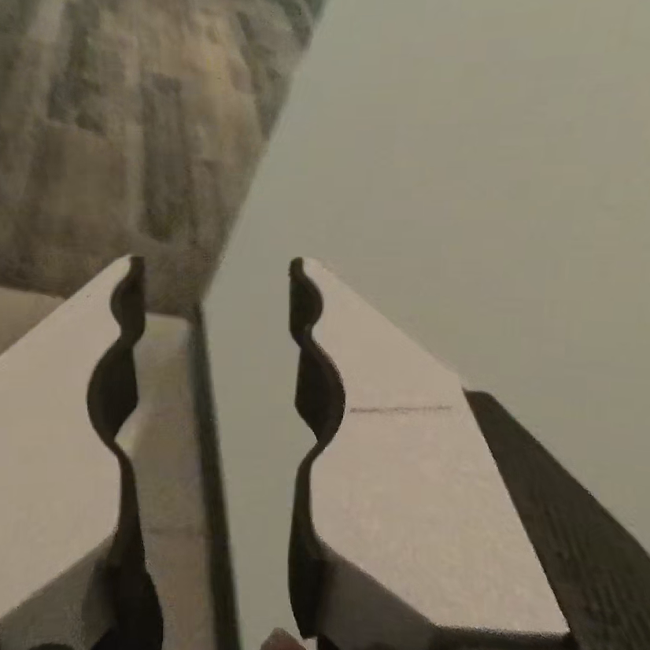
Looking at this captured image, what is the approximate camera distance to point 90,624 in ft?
0.226

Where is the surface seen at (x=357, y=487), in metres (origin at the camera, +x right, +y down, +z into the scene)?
(0.003, 0.020, 0.081)

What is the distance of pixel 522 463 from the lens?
0.088m

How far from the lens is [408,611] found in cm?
6.7

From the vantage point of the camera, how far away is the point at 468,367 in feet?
1.979

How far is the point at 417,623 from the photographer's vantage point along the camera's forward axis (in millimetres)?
67

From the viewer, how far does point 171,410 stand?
1.273m

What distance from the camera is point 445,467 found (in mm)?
85

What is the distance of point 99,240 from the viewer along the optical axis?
1.541 m

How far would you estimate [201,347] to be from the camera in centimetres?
139.1
